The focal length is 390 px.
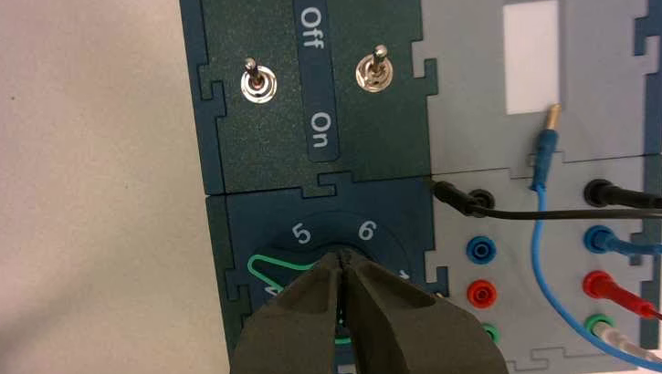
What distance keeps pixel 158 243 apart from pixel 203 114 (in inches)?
5.45

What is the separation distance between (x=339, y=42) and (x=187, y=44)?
2.76 inches

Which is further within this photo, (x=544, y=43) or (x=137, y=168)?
(x=137, y=168)

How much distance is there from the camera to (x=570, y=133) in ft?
0.601

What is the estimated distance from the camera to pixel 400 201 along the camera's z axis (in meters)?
0.187

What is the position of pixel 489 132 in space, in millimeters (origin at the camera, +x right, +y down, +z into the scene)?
(74, -25, 183)

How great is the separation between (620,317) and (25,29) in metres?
0.399

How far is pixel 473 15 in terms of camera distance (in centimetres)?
17.7

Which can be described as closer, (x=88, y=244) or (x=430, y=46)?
(x=430, y=46)

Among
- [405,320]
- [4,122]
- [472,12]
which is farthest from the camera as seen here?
[4,122]

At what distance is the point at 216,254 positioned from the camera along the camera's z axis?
190mm

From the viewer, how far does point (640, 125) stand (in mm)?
183

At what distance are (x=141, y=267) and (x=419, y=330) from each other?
0.259 metres

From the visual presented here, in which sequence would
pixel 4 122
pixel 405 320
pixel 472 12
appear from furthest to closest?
pixel 4 122 > pixel 472 12 > pixel 405 320

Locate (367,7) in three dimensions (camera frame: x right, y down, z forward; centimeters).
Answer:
(1.6, -8.1, 17.6)

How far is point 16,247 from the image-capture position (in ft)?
0.917

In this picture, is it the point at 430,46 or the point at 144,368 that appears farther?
the point at 144,368

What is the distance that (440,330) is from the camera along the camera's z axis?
78 mm

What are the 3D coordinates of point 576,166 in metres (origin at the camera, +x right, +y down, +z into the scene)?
(0.115, -0.010, 0.185)

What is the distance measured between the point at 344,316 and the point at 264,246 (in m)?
0.070

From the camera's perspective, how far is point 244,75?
179 millimetres

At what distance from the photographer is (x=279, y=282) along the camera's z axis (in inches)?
7.43

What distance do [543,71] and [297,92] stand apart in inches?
4.45
